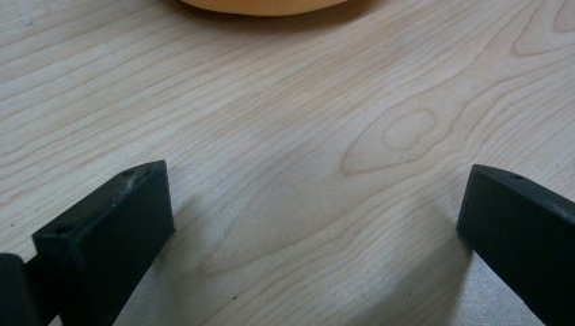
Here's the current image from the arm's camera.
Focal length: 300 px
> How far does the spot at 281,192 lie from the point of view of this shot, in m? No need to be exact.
The depth is 0.10 meters.
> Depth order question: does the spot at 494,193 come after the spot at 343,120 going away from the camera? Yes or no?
No
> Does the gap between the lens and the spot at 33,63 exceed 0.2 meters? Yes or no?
No
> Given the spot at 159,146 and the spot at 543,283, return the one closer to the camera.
The spot at 543,283 is closest.
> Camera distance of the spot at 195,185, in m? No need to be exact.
Estimated at 0.10 meters.
